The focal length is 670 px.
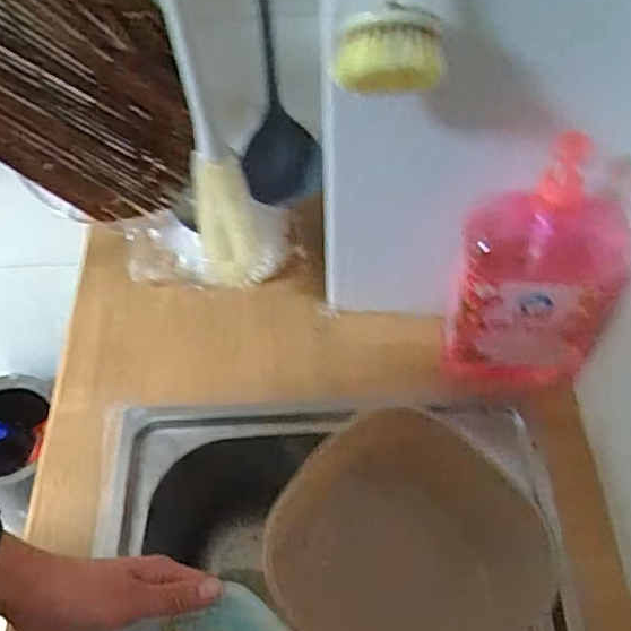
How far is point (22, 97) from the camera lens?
0.57 metres

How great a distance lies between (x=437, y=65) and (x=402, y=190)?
0.721 feet

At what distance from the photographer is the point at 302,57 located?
2.621 feet

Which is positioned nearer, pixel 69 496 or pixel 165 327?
pixel 69 496

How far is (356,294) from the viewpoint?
2.457 feet

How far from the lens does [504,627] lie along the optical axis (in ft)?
1.93

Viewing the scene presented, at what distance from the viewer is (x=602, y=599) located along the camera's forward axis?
0.58 metres

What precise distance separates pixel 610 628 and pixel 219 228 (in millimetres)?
515

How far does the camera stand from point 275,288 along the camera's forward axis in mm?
786

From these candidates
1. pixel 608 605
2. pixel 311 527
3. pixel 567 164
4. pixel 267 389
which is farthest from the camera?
pixel 267 389

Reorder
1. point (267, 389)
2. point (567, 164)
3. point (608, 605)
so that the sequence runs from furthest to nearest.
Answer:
point (267, 389) → point (608, 605) → point (567, 164)

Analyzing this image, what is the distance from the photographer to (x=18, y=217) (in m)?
0.98

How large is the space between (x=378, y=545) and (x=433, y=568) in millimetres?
57

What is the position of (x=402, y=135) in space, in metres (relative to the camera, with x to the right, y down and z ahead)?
(0.077, -0.159, 0.604)

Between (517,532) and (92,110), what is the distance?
21.03 inches

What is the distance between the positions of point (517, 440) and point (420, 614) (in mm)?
193

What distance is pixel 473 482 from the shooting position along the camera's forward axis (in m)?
0.62

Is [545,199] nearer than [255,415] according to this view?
Yes

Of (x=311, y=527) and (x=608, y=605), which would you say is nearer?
(x=608, y=605)

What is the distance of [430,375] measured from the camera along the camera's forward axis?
0.71 m

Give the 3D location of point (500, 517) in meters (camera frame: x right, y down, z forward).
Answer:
(0.172, 0.188, 0.609)

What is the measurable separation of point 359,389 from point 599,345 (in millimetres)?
251

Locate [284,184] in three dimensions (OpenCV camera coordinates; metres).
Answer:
(-0.030, -0.127, 0.661)
